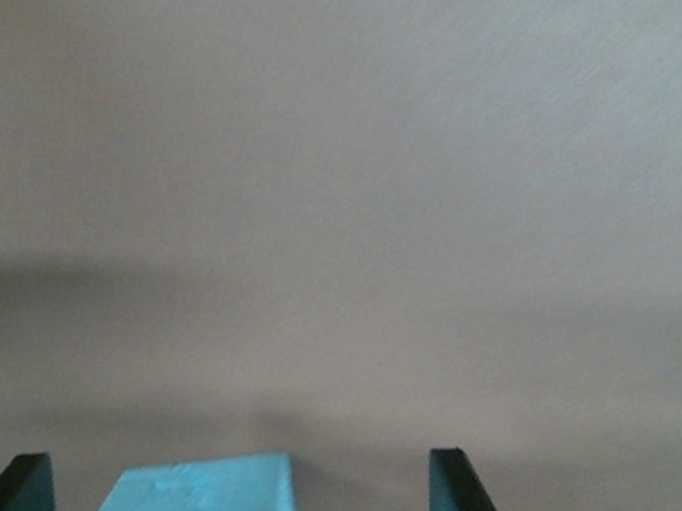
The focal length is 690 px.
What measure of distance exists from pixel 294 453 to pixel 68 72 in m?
0.161

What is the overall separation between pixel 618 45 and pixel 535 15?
31 mm

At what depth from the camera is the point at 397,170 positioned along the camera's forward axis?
244 millimetres

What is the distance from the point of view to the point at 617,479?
0.261 meters

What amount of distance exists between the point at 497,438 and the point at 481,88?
4.95 inches

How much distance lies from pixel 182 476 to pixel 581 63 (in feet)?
0.662

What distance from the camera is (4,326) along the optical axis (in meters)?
0.249

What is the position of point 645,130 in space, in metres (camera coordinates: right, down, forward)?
(0.106, -0.044, 0.245)

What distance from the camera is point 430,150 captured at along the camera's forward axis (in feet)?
0.799

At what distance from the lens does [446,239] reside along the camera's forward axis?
248 millimetres

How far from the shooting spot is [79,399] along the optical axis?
252 mm

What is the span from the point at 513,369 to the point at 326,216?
0.087m

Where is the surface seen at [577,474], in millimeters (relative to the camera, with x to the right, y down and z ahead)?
(85, 79, 260)

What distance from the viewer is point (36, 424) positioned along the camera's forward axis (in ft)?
0.833

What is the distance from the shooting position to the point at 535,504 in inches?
10.28

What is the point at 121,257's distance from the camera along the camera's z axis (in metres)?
0.246

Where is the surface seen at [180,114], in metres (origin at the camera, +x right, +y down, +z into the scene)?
(-0.057, -0.050, 0.240)

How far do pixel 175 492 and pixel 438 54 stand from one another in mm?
175
